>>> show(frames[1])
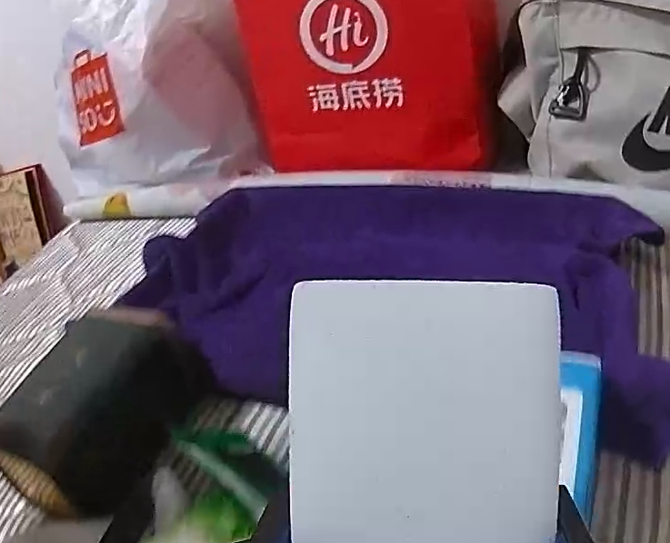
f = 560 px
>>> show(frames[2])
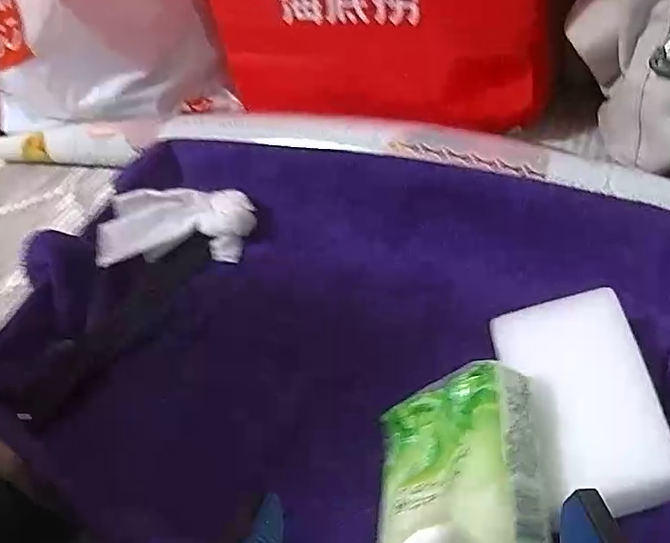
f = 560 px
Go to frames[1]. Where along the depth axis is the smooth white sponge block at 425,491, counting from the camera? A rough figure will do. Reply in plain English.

0.09 m or so.

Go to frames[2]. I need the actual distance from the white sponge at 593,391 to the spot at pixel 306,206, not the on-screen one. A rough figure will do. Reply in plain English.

Estimated: 0.18 m.

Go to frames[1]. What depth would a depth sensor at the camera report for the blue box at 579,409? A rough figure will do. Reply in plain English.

Roughly 0.20 m.

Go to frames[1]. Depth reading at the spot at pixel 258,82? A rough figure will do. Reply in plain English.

Looks like 0.55 m.

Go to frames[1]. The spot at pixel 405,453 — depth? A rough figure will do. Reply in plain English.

The camera is 0.10 m from the spot at pixel 405,453.

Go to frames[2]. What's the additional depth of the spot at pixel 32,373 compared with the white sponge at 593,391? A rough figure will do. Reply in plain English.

Just about 0.09 m.

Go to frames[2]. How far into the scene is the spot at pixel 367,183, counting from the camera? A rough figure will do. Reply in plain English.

The depth is 0.29 m.

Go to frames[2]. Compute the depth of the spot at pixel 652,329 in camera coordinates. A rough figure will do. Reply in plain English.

The spot at pixel 652,329 sits about 0.20 m away.

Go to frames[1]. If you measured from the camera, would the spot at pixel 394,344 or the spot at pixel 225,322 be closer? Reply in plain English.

The spot at pixel 394,344 is the nearer one.

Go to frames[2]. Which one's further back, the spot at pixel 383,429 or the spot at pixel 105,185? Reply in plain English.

The spot at pixel 105,185 is further away.

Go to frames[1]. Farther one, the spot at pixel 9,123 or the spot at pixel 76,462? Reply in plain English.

It's the spot at pixel 9,123.

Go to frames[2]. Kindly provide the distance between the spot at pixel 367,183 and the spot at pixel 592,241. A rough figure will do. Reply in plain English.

They're about 0.12 m apart.

